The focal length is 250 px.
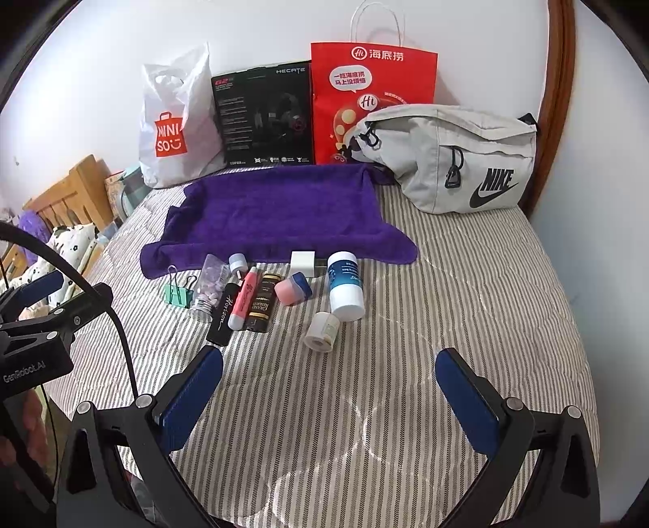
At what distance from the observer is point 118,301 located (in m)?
0.290

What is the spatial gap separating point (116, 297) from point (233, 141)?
40.2cm

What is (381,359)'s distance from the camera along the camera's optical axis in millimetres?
240

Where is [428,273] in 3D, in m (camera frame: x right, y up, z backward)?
(0.130, 0.003, -0.311)

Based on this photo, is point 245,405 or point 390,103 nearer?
point 245,405

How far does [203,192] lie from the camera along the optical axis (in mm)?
421

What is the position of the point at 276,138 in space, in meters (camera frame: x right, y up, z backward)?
(-0.112, 0.292, -0.462)

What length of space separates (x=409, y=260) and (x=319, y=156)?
0.308 m

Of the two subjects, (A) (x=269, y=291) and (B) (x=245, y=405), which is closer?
(B) (x=245, y=405)

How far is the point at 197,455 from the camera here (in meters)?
0.171

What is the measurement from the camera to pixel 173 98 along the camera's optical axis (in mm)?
352

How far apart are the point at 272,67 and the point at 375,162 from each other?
0.942ft

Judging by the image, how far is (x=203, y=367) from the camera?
8.9cm

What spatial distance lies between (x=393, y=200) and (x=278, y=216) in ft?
0.659

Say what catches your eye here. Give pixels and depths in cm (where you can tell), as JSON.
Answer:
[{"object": "black Horizon tube", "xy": [222, 313], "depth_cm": 26.4}, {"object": "clear pill bottle", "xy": [209, 291]}, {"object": "pink-capped tube", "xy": [242, 303], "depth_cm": 27.4}, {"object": "green binder clip", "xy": [179, 293], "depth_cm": 28.3}, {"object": "striped quilt", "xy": [467, 284], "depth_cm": 29.9}, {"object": "white-and-blue bottle", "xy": [345, 284], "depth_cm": 26.2}]

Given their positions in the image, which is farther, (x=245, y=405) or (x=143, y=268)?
(x=143, y=268)

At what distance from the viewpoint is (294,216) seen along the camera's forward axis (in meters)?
0.387

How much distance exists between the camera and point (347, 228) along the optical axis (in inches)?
14.33
